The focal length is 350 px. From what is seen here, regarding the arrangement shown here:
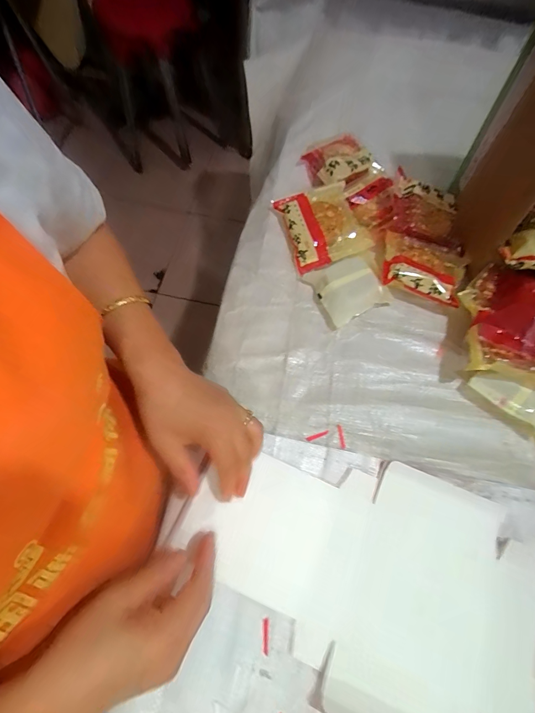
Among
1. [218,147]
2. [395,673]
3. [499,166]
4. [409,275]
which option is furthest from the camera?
[218,147]

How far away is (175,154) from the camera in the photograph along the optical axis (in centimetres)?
145.7

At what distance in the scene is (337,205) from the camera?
1.675ft

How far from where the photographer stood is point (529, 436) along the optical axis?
0.40 meters

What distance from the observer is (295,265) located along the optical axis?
504mm

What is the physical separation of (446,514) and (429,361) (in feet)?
0.60

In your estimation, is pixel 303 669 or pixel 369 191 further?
pixel 369 191

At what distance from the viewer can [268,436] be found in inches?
15.65

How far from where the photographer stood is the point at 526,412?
1.319 ft

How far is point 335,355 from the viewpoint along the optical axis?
0.45m

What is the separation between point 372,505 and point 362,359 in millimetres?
173

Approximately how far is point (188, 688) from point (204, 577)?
0.11 m

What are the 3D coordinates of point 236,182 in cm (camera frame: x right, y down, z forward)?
(-12.4, -70.6, 140.3)

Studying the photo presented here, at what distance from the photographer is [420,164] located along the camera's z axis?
2.062ft

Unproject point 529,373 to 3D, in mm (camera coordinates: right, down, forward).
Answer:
(294, 19, 389)

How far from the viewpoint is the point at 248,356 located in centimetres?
43.7

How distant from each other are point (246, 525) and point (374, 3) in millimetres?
1227

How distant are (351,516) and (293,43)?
128.2 centimetres

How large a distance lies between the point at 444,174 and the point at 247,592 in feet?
2.33

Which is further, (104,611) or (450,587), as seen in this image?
(450,587)

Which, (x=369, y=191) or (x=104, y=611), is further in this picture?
(x=369, y=191)

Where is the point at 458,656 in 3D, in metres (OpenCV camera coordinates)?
(0.173, 0.271, 0.313)

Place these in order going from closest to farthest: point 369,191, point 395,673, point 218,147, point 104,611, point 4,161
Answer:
point 4,161 < point 104,611 < point 395,673 < point 369,191 < point 218,147
